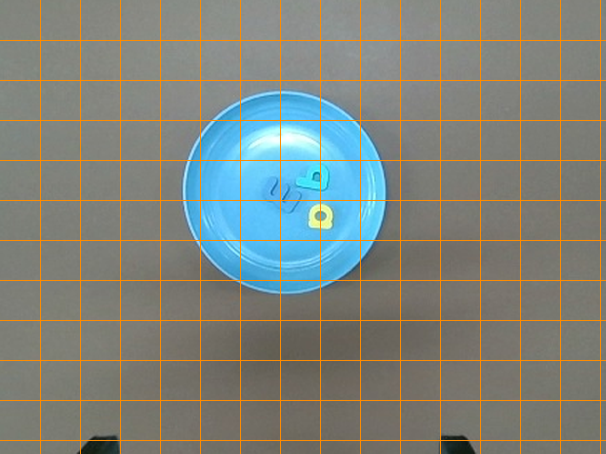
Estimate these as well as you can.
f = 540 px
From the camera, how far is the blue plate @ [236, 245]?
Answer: about 21.7 inches
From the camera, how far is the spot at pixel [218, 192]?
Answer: about 21.4 inches
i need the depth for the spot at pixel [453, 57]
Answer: about 20.7 inches
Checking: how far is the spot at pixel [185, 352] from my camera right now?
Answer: about 22.8 inches
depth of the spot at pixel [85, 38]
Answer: about 21.0 inches
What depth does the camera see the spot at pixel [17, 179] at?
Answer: about 22.0 inches
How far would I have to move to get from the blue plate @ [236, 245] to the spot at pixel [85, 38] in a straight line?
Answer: about 9.8 inches
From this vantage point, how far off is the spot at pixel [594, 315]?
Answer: about 22.0 inches
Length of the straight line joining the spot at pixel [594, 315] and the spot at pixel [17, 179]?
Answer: about 24.2 inches
